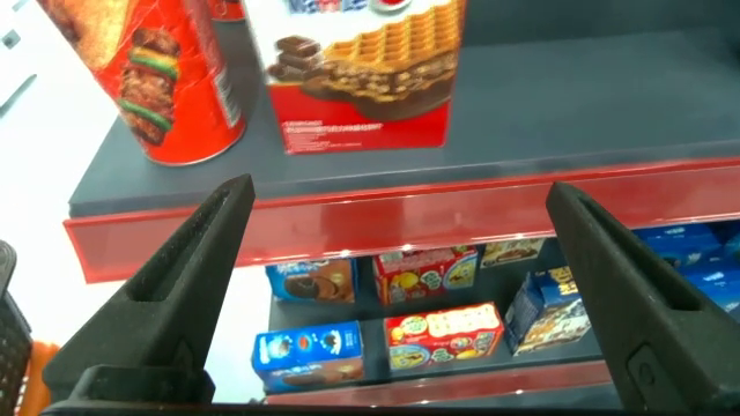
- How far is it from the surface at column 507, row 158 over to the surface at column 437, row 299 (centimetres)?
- 39.2cm
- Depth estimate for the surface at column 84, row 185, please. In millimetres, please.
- 214mm
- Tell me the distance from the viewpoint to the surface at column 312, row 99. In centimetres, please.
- 19.2cm
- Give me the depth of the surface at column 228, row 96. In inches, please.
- 8.4in
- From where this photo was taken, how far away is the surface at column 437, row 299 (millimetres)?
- 567mm
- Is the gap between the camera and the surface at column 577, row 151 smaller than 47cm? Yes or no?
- yes
